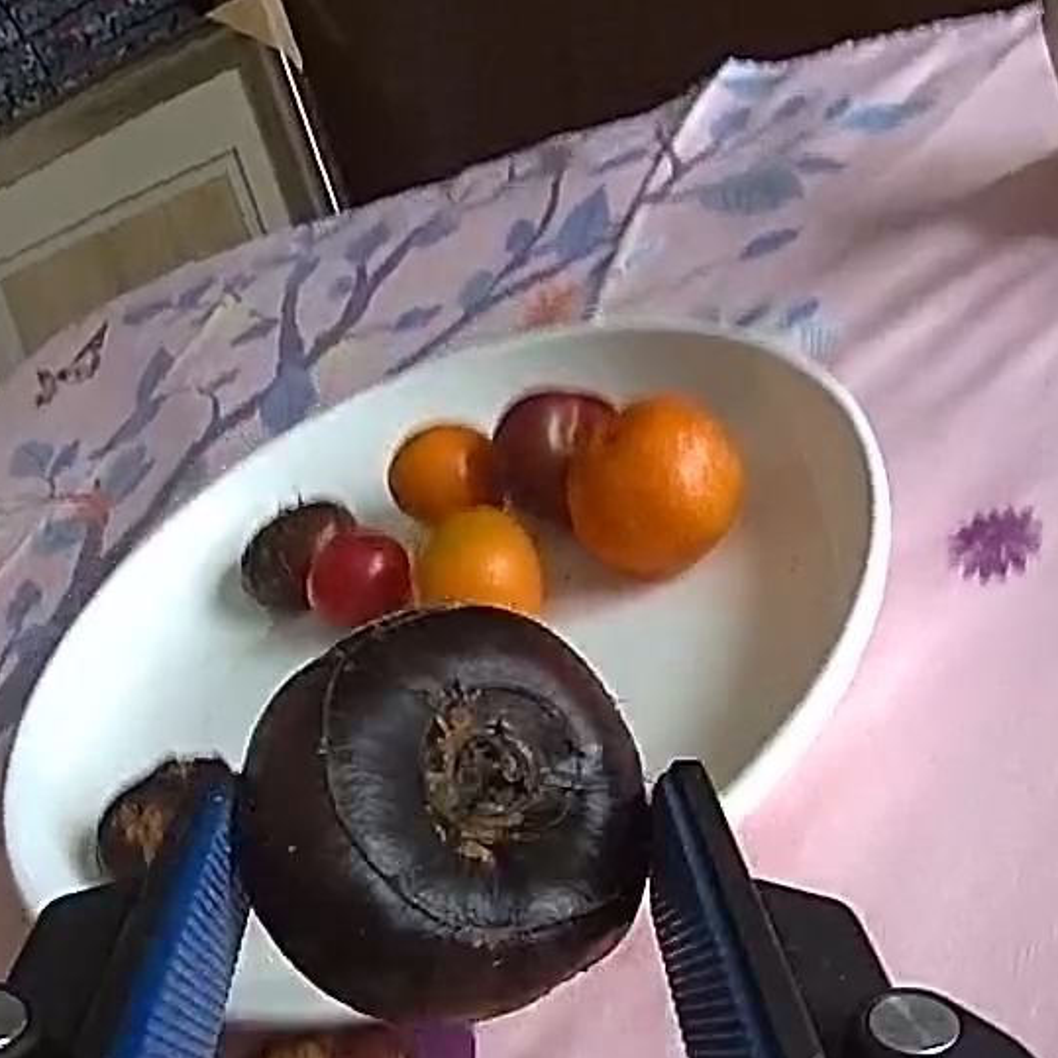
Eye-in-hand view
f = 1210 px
- Is a leftward sweep from the image centre the one that risks meeting the white plate seen at [723, 660]?
A: yes
B: no
- B
- Moving sideways, through which edge could the white plate seen at [723, 660] leave the frame only after the longer trip: right or left?
A: right
B: left
- B
